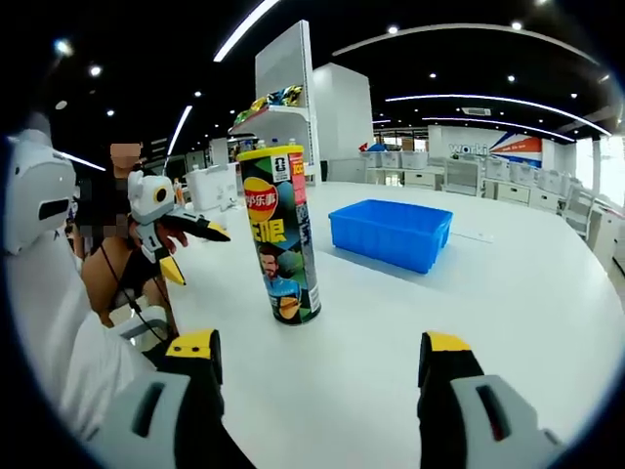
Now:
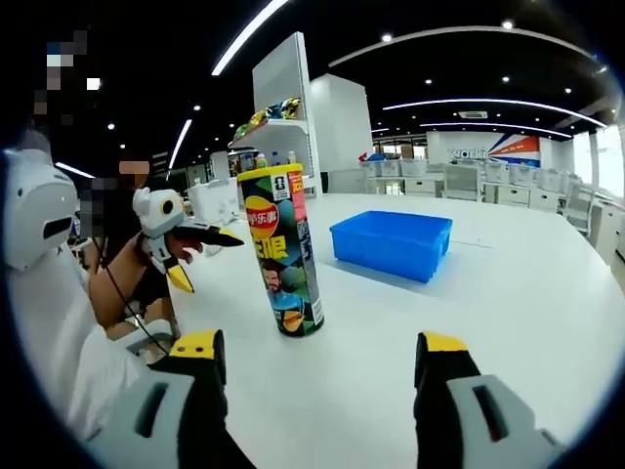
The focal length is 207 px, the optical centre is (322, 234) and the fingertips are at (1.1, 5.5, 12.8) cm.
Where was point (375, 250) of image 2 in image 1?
[374, 239]
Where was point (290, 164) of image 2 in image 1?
[291, 146]
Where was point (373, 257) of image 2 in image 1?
[372, 246]
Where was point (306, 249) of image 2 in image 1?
[305, 234]
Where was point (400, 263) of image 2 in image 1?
[399, 253]
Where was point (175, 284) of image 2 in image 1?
[167, 275]
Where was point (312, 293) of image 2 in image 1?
[309, 279]
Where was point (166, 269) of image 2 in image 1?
[157, 259]
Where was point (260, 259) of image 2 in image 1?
[257, 243]
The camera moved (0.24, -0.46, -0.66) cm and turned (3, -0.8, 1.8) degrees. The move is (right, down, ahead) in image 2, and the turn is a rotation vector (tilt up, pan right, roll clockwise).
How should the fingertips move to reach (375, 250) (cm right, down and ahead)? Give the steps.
In image 1: (374, 239)
Lens distortion: small
Corrected for the turn = (374, 239) rotated by (-3, 0.8, -1.8) degrees = (378, 248)
Disparity in x = 378 - 375 = 3 px, too small to triangulate
Depth by eye ≈ 37.0 cm
Right of the camera = (x - centre x) * depth / focal length = (375 - 322) * 37.0 / 207 = 9.5 cm
Down from the camera = (y - centre y) * depth / focal length = (250 - 234) * 37.0 / 207 = 2.9 cm
Offset = (right, down, depth) - fingertips = (9.5, 2.9, 37.0) - (1.1, 5.5, 12.8) = (8.4, -2.6, 24.2) cm
Between the fingers? no
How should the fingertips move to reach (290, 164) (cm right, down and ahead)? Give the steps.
In image 1: (291, 146)
Lens distortion: small
Corrected for the turn = (291, 146) rotated by (-3, 0.8, -1.8) degrees = (292, 160)
Disparity in y = 160 - 164 = -4 px, too small to triangulate
Depth by eye ≈ 18.6 cm
Right of the camera ≈ -3.1 cm
Down from the camera ≈ -6.6 cm
Offset = (right, down, depth) - fingertips = (-3.1, -6.6, 18.6) - (1.1, 5.5, 12.8) = (-4.2, -12.1, 5.8) cm
Between the fingers? no
